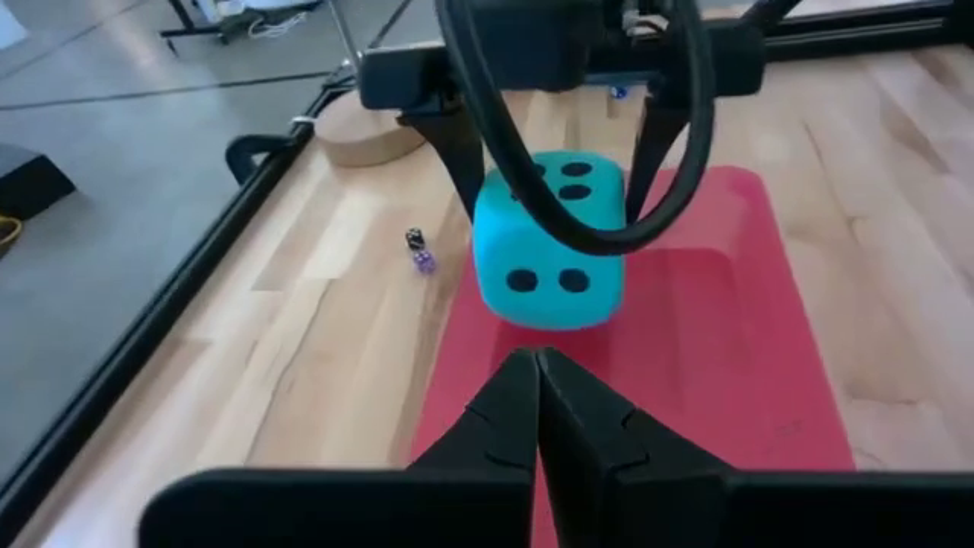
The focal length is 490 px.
(1) If the lens is focused on the teal die at (550, 286), should I tell the photographer to turn the focus nearer or farther to sharpen the tiny purple die at (423, 261)?
Solution: farther
(2) With view-space z negative in front of the camera, would the tiny purple die at (423, 261) or the teal die at (550, 286) have a z of greater magnitude? Answer the teal die at (550, 286) or the tiny purple die at (423, 261).
Solution: the tiny purple die
